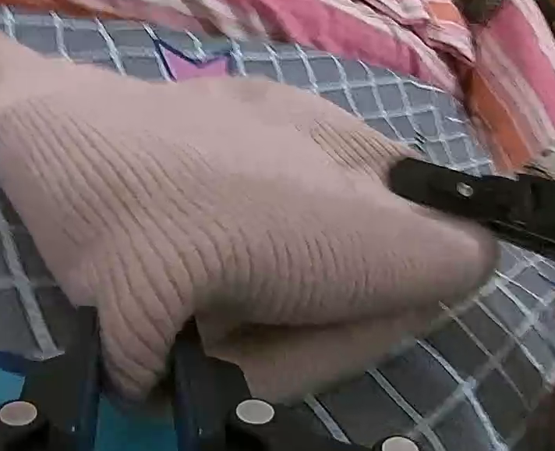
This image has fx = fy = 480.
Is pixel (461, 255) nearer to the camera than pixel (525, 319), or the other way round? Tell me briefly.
The closer one is pixel (461, 255).
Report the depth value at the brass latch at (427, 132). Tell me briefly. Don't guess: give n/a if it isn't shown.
n/a
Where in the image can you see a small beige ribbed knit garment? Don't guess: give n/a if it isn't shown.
(203, 203)
